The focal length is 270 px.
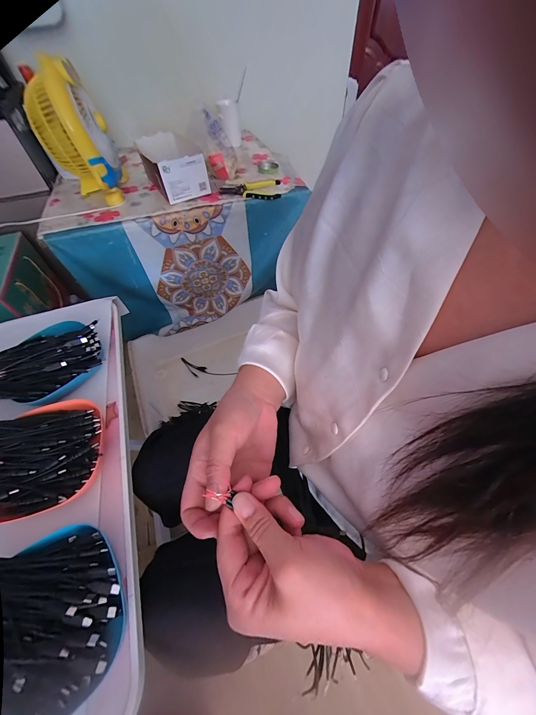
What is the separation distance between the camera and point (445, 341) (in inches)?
6.94

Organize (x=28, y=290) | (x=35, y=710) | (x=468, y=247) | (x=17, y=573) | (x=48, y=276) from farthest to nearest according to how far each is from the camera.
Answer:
(x=48, y=276) → (x=28, y=290) → (x=17, y=573) → (x=35, y=710) → (x=468, y=247)

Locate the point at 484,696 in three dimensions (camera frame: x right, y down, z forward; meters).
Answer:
(0.133, 0.208, 0.166)

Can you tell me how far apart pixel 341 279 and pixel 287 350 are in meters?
0.122

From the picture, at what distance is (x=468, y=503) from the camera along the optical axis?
15.2 cm

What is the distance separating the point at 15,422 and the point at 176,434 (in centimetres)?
20.4

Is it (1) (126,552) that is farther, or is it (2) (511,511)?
(1) (126,552)

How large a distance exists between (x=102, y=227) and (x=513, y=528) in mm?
866

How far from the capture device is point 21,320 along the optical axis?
0.500 m

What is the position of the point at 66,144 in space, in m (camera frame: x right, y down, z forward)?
(-0.464, -0.490, 0.624)

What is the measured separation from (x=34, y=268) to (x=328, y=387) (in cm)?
93.8

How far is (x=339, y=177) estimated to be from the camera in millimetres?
220

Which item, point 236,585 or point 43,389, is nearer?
point 236,585

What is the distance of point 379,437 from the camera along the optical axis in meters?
0.215

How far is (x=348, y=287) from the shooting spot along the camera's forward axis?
0.230 m

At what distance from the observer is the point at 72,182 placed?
0.831 metres

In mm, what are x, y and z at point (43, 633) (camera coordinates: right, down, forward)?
(-197, 241, 237)

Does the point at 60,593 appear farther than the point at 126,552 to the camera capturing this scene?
No

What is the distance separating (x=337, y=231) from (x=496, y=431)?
185mm

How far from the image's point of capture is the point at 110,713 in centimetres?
23.1

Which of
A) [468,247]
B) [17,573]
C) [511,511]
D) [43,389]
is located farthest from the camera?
[43,389]

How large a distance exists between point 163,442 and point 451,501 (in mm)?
381

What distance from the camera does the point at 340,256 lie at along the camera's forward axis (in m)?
0.238
